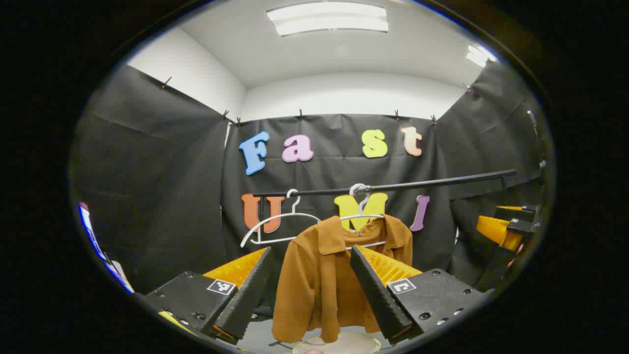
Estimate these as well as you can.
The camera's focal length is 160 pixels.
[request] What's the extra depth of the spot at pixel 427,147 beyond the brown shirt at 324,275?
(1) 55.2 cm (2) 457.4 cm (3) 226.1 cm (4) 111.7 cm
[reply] (1)
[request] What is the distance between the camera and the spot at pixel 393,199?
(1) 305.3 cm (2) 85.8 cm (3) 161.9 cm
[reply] (2)
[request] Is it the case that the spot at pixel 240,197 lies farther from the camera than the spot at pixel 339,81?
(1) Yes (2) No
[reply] (2)
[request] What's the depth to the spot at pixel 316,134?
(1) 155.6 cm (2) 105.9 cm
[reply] (2)
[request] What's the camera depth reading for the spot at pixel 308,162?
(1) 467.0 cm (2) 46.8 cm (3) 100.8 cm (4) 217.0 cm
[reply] (3)
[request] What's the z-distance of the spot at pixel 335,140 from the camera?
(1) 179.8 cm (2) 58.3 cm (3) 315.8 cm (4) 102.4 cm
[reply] (4)
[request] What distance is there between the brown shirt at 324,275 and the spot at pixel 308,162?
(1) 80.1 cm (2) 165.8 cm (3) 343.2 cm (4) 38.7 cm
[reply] (1)
